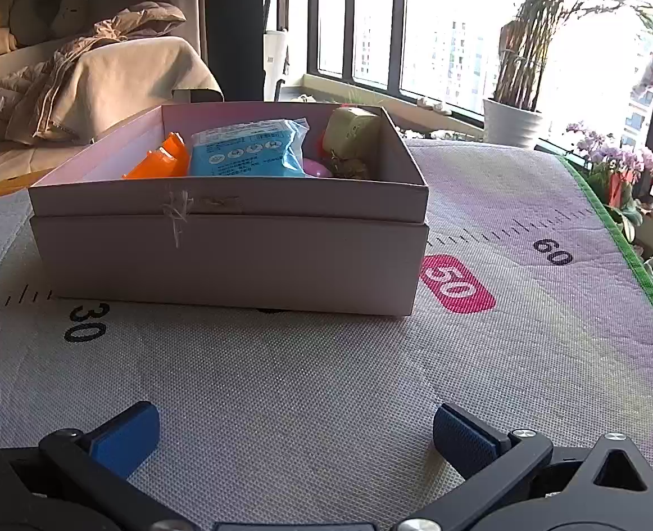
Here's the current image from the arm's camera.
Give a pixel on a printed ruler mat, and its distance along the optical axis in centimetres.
(290, 378), 16.7 cm

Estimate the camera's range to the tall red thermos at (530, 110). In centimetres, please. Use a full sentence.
I can't see the tall red thermos here.

